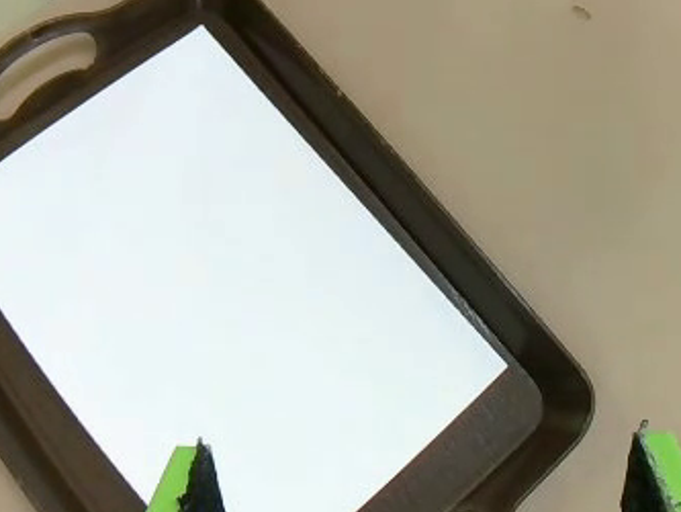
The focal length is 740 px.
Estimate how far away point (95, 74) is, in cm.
44.3
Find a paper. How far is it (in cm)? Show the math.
Position in the image: (185, 267)
Opposite edges: (80, 419), (342, 186)
Apparent size = sqrt((342 - 80)^2 + (419 - 186)^2) = 351 px
Real size ≈ 20.8 cm
Depth = focal length * real size / apparent size = 740 * 20.8 / 351 = 43.9 cm
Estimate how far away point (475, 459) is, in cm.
41.9
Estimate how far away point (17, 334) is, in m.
0.39
